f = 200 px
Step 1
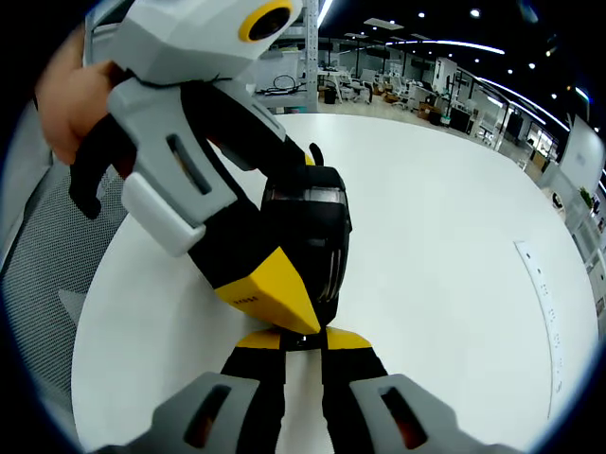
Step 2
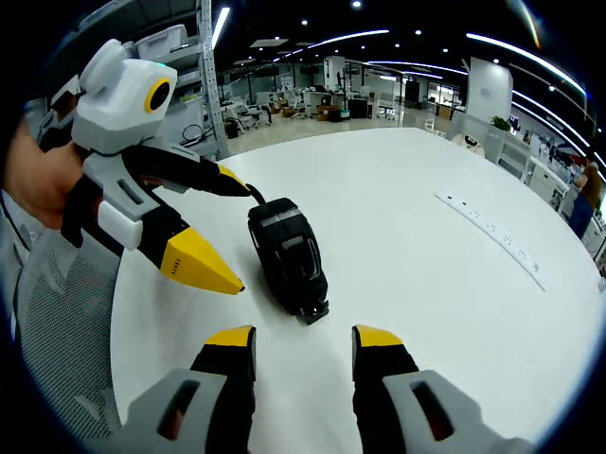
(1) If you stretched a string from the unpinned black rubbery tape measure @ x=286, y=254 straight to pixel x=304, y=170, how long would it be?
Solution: 30.3 cm
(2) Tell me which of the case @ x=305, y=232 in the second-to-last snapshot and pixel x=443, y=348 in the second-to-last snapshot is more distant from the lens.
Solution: pixel x=443, y=348 in the second-to-last snapshot
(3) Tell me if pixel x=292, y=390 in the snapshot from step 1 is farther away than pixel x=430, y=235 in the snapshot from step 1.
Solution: no
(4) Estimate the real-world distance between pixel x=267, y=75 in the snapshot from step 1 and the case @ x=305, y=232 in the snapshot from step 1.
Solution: 115.5 cm
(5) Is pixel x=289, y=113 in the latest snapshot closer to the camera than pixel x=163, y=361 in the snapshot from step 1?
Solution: no
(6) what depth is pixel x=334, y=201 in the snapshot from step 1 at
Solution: 9.1 cm
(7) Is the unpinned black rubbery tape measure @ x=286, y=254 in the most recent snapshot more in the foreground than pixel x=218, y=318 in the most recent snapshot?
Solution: yes
